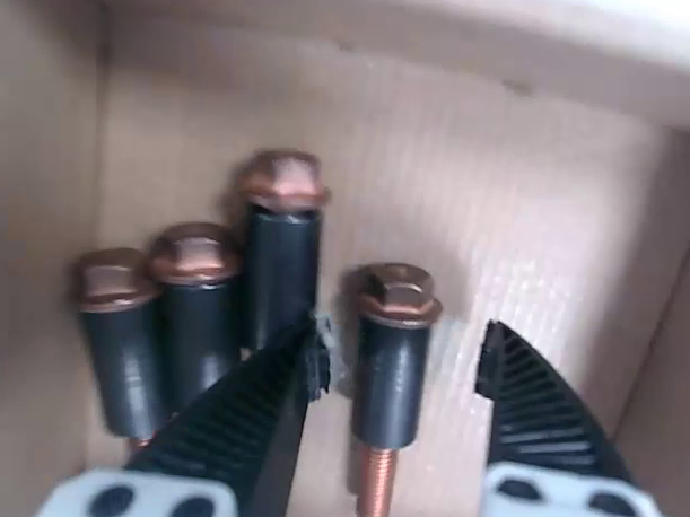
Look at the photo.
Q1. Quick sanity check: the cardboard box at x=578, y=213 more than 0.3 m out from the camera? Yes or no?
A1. no

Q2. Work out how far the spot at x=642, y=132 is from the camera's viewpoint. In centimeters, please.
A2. 12.5 cm

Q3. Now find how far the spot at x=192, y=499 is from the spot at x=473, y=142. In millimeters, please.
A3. 98 mm

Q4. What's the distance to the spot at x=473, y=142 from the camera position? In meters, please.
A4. 0.126 m

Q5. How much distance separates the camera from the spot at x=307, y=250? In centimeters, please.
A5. 12.2 cm

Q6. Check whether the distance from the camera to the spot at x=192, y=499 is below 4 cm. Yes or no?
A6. no

